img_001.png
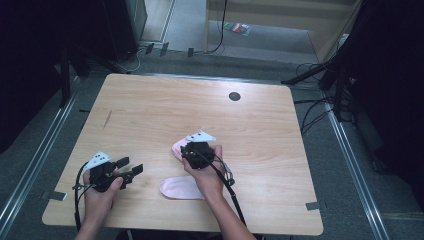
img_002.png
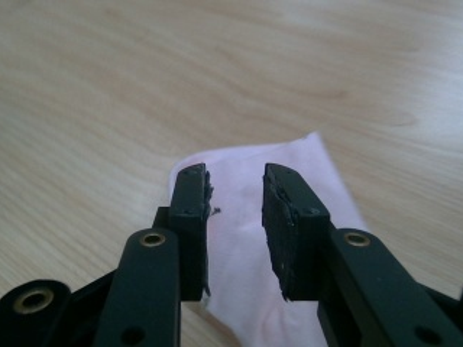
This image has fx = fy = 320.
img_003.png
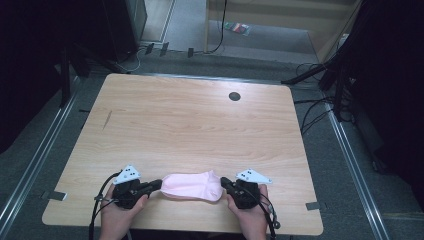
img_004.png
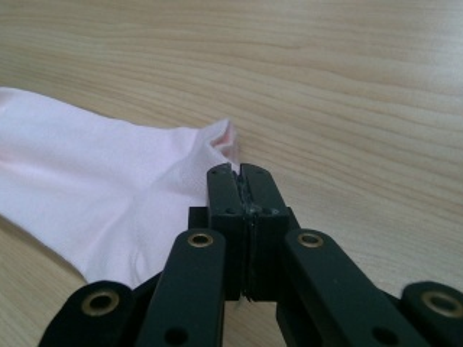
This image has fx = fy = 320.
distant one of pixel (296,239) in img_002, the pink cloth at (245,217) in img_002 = The pink cloth at (245,217) in img_002.
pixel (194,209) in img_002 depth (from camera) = 77 millimeters.
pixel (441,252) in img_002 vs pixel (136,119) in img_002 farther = Pixel (136,119) in img_002.
